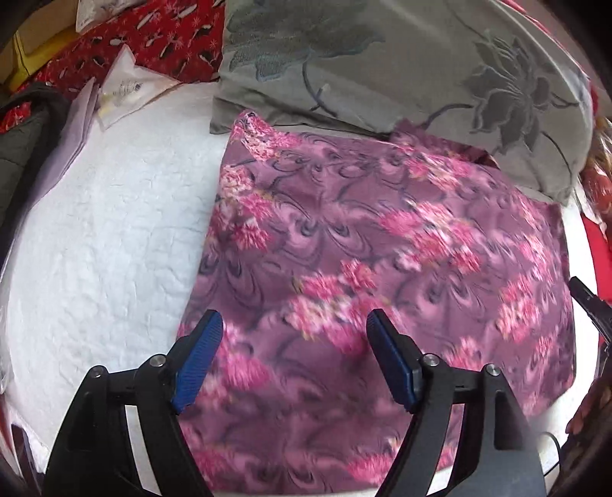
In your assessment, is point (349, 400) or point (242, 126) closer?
point (349, 400)

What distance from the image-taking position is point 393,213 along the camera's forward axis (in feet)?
0.508

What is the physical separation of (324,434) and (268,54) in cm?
30.3

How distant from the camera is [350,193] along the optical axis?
163 mm

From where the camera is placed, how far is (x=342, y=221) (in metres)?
0.156

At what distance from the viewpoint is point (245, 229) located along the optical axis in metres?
0.145

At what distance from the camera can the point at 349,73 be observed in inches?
6.67

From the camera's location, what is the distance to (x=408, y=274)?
0.139 metres

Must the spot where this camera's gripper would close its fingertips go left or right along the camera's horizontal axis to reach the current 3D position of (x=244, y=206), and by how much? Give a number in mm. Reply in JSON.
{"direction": "left", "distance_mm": 36}

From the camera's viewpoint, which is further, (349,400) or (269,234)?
(269,234)

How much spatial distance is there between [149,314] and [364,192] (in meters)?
0.180

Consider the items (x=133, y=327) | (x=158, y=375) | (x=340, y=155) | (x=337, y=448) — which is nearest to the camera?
(x=158, y=375)

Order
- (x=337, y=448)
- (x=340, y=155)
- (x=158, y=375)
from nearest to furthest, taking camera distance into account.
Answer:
(x=158, y=375) → (x=337, y=448) → (x=340, y=155)

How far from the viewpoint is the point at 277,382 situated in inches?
4.50

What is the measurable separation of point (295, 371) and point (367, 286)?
0.065 metres

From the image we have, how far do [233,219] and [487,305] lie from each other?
0.186 m

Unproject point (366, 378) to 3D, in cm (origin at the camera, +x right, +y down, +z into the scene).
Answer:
(3.7, 6.9, 11.4)

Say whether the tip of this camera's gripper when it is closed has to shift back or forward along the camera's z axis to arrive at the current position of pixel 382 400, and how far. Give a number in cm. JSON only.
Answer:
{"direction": "back", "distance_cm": 2.3}

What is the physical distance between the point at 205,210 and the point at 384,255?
0.140 meters

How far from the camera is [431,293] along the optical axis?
13.2 cm

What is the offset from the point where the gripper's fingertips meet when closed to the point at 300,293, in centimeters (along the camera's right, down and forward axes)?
(0.1, -1.2, 0.5)

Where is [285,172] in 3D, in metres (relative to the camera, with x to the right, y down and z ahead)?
(-0.011, -0.061, 0.169)

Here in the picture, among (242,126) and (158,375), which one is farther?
(242,126)

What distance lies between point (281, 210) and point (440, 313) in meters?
0.125

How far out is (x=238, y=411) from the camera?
10.6 cm

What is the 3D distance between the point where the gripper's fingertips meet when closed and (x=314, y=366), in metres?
0.031

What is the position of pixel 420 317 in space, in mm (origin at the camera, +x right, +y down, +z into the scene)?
(75, 39, 129)
